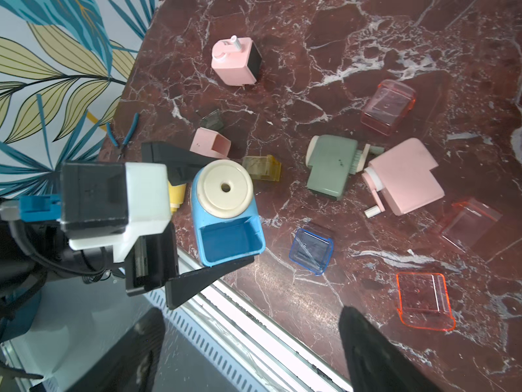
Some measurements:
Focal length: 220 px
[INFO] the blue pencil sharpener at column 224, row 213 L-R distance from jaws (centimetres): 2.3 to the left
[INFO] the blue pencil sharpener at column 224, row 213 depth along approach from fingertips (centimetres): 9.4
